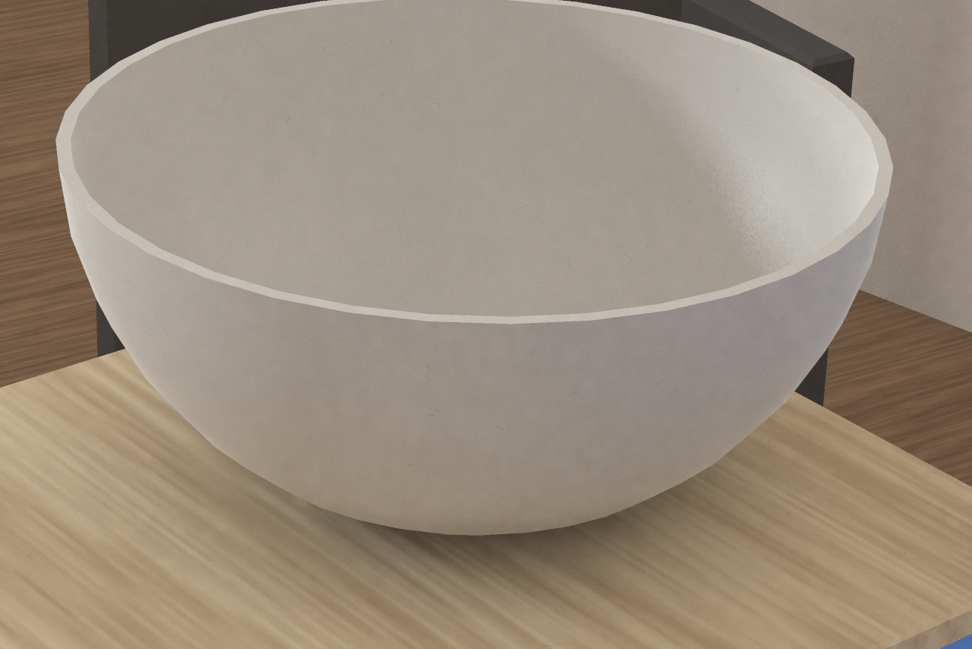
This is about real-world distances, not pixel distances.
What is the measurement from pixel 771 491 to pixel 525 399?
10.3cm

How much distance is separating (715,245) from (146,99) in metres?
0.131

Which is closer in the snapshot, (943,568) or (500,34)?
(943,568)

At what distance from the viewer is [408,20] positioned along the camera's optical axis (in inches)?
28.15

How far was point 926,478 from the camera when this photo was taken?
668 mm

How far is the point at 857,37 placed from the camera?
3205mm

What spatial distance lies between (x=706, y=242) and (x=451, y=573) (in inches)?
4.56

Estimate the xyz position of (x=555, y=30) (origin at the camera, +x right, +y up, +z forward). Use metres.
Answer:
(0.016, 0.068, 0.715)

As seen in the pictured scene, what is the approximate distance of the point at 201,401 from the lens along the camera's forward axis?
0.604 meters

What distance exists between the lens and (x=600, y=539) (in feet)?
2.099

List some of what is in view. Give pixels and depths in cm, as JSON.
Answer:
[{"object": "bowl", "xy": [471, 220], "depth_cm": 72.0}]

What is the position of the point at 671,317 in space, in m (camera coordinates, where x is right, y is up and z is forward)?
(0.034, 0.001, 0.572)

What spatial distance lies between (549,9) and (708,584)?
0.514ft

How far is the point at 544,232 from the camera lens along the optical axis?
2.355 feet

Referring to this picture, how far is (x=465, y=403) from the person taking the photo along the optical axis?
0.575 meters

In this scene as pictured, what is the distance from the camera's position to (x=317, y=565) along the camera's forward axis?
2.056ft
